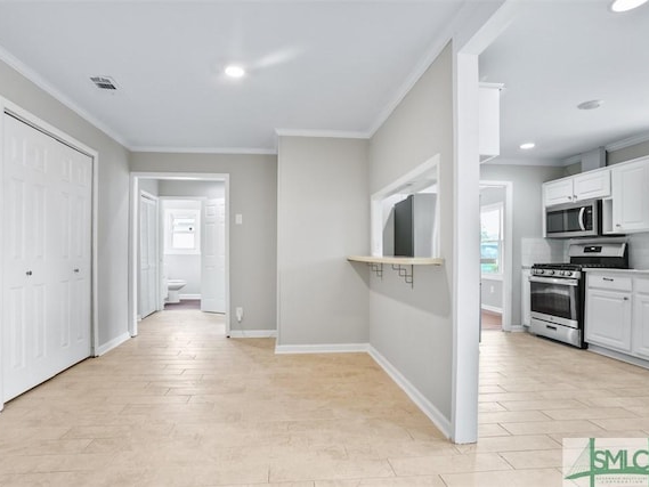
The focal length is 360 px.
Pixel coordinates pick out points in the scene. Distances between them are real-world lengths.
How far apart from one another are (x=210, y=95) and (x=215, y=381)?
2.41 metres

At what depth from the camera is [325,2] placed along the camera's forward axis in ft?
6.24

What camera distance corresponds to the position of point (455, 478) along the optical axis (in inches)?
69.2

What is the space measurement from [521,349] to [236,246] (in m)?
3.62

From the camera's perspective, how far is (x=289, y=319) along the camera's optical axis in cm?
391

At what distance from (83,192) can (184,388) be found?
7.10 feet

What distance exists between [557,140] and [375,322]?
3076 millimetres

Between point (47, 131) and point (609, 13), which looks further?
point (47, 131)

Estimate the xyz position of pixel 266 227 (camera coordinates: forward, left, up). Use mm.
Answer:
(4664, 766, 208)

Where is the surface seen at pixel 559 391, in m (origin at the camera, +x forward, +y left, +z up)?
(2.90, -1.86, -1.18)

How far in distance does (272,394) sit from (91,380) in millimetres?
1579

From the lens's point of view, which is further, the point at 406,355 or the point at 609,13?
the point at 406,355

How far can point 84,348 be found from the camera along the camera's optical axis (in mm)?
3494

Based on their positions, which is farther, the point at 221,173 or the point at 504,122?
the point at 221,173

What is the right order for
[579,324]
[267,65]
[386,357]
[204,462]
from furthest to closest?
1. [579,324]
2. [386,357]
3. [267,65]
4. [204,462]

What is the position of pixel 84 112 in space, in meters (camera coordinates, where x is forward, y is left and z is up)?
(3.36, 2.29, 1.25)

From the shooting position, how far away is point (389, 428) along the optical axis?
2241 mm

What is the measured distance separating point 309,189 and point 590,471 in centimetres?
313

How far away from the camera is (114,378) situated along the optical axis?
304cm

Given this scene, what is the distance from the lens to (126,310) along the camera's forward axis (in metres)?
4.38

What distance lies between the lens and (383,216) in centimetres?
403

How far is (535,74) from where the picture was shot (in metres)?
2.74

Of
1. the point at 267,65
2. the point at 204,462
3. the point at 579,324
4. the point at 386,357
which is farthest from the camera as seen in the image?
the point at 579,324
